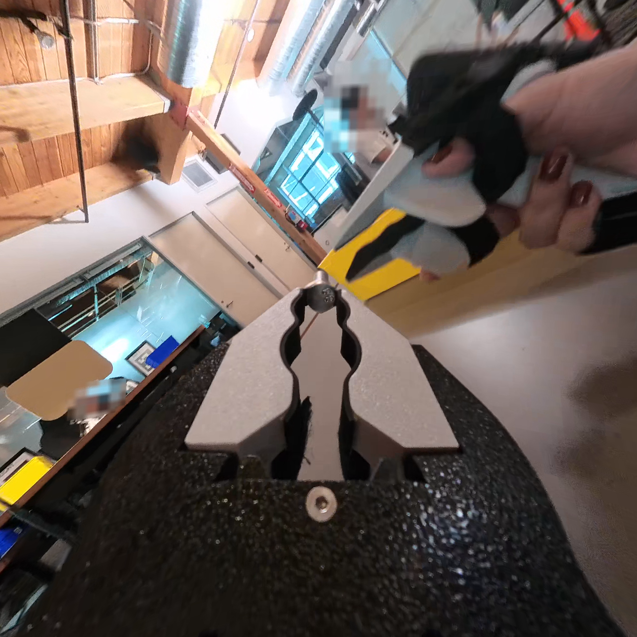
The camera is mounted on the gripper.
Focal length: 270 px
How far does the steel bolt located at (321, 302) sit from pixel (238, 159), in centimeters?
About 420 centimeters apart.
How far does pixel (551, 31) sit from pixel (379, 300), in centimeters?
About 546 centimeters apart.
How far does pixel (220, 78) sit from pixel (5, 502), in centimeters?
About 508 centimeters apart.
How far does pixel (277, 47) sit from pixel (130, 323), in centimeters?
About 442 centimeters apart.
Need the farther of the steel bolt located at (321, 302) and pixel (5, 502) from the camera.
My answer is pixel (5, 502).
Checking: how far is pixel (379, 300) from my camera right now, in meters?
Looks like 0.44 meters.
